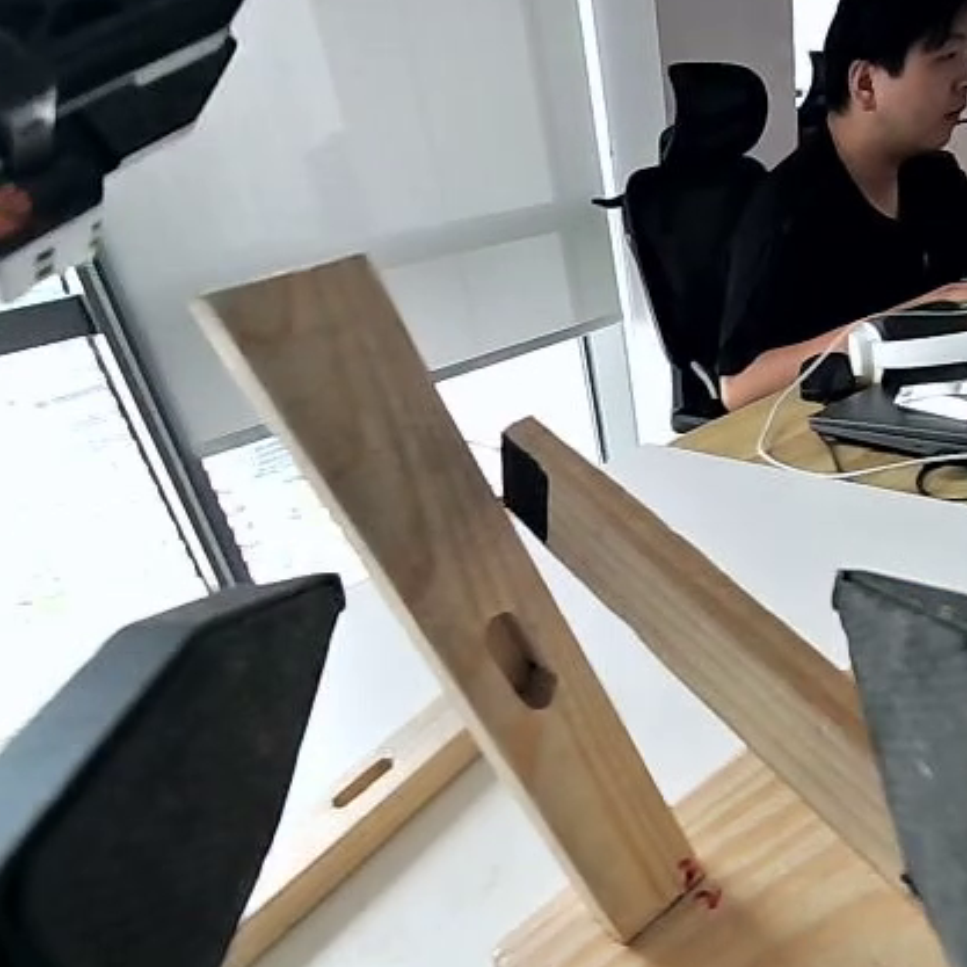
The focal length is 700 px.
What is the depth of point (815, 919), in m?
0.222
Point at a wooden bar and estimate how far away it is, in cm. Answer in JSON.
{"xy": [360, 376], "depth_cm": 13.5}
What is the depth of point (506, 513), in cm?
16.1
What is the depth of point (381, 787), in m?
0.324
